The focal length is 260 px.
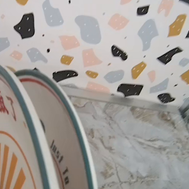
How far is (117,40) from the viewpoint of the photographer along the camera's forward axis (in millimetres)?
452

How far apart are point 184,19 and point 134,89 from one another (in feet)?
0.532

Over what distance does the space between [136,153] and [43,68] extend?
0.705 ft

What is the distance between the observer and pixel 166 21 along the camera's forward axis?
0.450 m

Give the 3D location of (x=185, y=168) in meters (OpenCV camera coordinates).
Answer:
(0.162, 0.127, 0.483)

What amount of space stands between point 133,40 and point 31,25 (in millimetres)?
177

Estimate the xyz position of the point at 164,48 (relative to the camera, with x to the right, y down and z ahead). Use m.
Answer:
(0.123, -0.077, 0.491)

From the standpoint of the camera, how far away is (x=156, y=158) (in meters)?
0.464

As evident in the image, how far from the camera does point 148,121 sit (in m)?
0.517

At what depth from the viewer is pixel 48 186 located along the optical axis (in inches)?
3.05

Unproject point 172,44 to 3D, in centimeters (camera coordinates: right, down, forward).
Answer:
(13.7, -8.2, 48.9)

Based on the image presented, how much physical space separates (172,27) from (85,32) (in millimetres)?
152

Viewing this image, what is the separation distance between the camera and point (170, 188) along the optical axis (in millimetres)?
435

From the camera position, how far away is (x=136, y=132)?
47.9cm

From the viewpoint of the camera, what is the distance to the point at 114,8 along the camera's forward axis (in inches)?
16.04

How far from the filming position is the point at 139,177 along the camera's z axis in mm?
417
